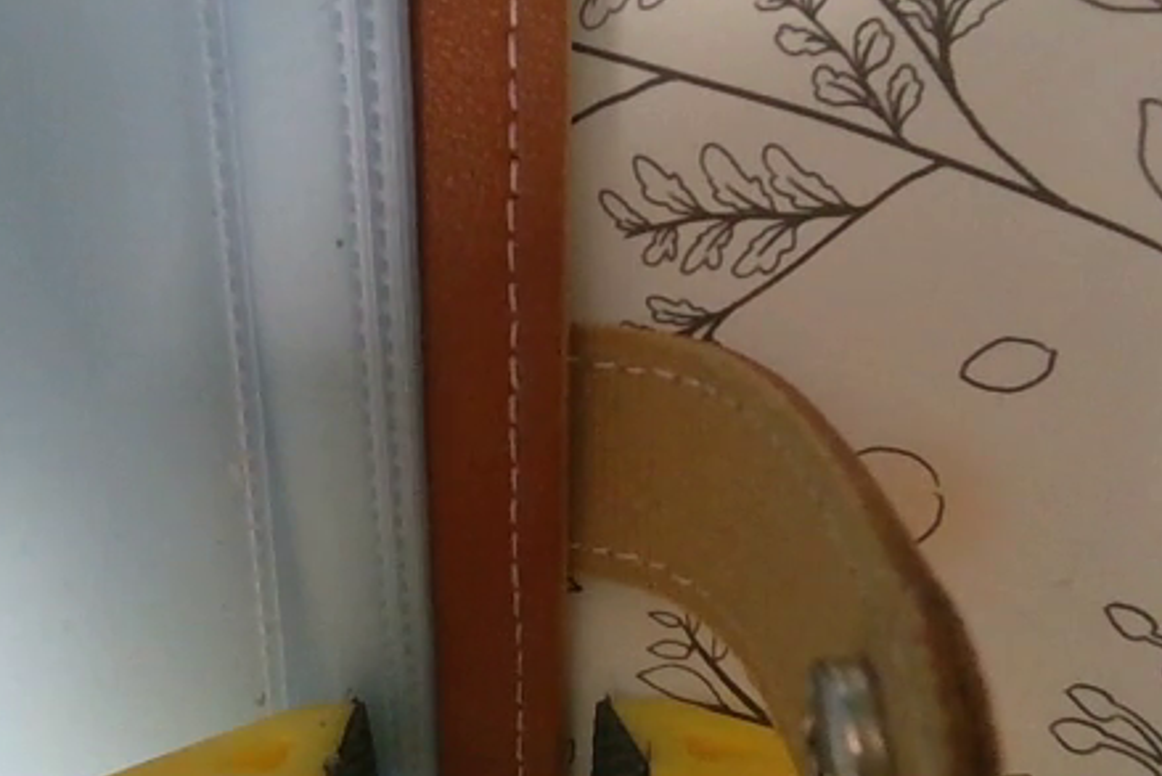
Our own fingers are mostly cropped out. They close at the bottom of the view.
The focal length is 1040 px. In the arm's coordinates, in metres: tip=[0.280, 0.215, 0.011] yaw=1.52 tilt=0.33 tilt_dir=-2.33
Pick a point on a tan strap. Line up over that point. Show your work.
Tan strap: pixel (771, 536)
Going straight down, the gripper lands at: (486, 742)
Offset right in the picture ≈ 0.024 m
Offset up in the picture ≈ 0.026 m
Picture right, in the arm's axes = (cos(yaw), sin(yaw)) = (cos(1.52), sin(1.52)) = (0.051, 0.999)
Picture up, in the arm's axes = (-sin(yaw), cos(yaw)) = (-0.999, 0.051)
Move = offset right × picture right + offset up × picture up = 0.024 × (0.051, 0.999) + 0.026 × (-0.999, 0.051) = (-0.025, 0.025) m
Target = tip + move = (0.280, 0.215) + (-0.025, 0.025) = (0.255, 0.240) m
Length of the move = √((-0.025)² + 0.025²) = 0.035 m
Lined up before moving (within 0.02 m)? 0.035 ≥ 0.02, so no
